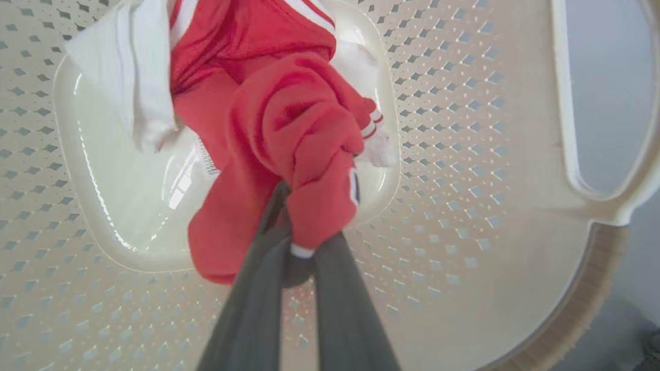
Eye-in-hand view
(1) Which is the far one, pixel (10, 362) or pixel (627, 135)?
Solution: pixel (627, 135)
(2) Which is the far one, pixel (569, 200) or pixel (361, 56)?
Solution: pixel (361, 56)
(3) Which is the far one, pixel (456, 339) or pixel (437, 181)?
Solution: pixel (437, 181)
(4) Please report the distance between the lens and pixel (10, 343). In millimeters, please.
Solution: 124
